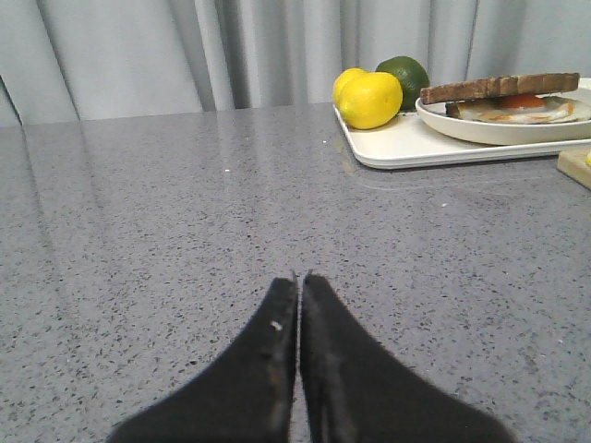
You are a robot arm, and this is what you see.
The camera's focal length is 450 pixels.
Which one is more distant from the lens: the spot at pixel (x=505, y=131) or the spot at pixel (x=414, y=265)?
A. the spot at pixel (x=505, y=131) B. the spot at pixel (x=414, y=265)
A
Which of the sandwich at (x=517, y=97) or the spot at pixel (x=272, y=58) is the shorter distance from the camera?
A. the spot at pixel (x=272, y=58) B. the sandwich at (x=517, y=97)
B
The spot at pixel (x=143, y=285) vs the spot at pixel (x=208, y=368): is the first one farther from the camera?
A. Yes B. No
A
Quick one: depth of the spot at pixel (x=276, y=382)?
A. 11.8 cm B. 7.2 cm C. 31.6 cm D. 19.3 cm
B
